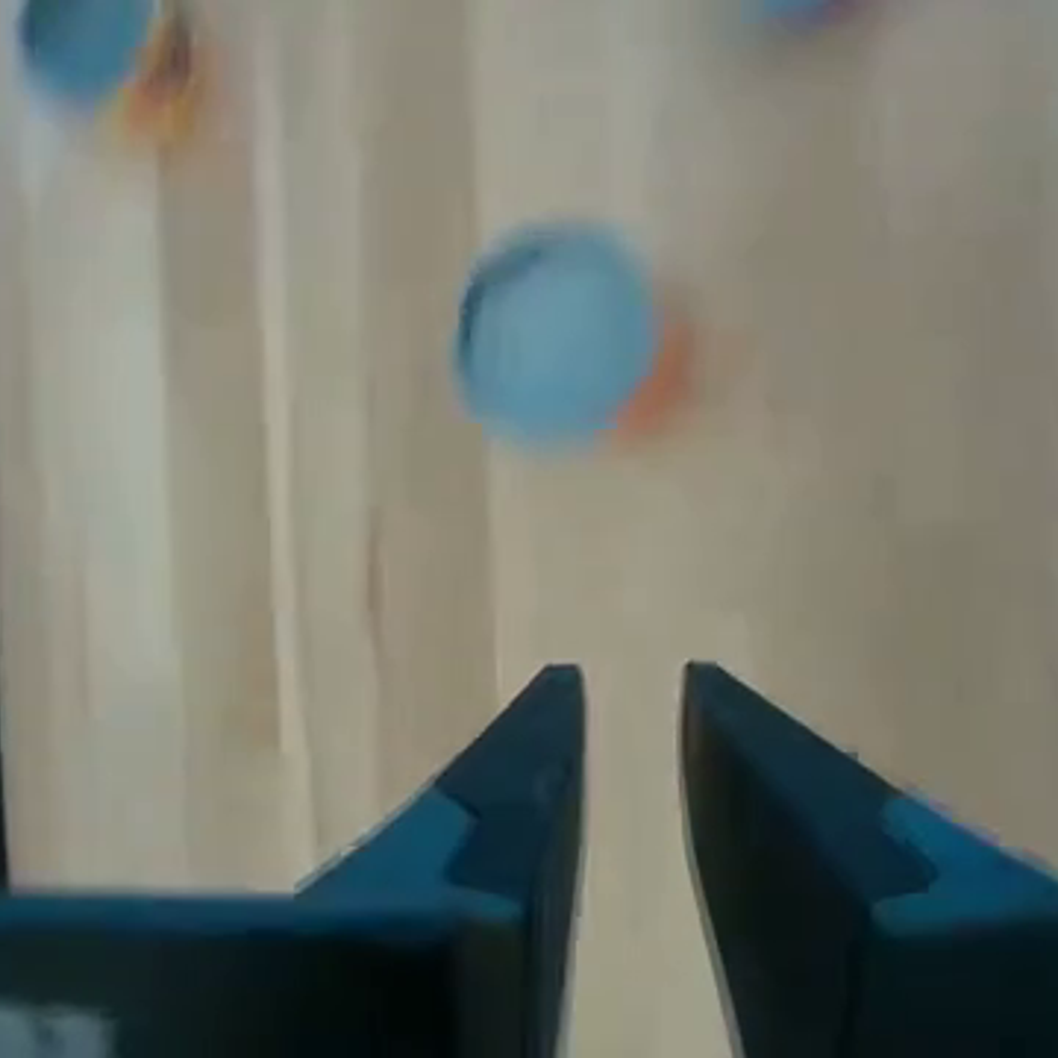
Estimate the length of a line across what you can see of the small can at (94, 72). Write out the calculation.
Real span ≈ 6.3 cm
Edges: (33, 72), (201, 72)
Span in the image = 201 - 33 = 168 px
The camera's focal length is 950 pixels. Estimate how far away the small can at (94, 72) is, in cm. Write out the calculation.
Depth = focal length * real span / span in the image = 950 * 6.3 / 168 = 35.6 cm
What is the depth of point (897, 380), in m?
0.31
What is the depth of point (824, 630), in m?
0.32
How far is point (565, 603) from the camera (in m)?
0.35
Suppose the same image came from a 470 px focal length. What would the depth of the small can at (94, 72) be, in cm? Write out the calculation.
Depth = focal length * real span / span in the image = 470 * 6.3 / 168 = 17.6 cm
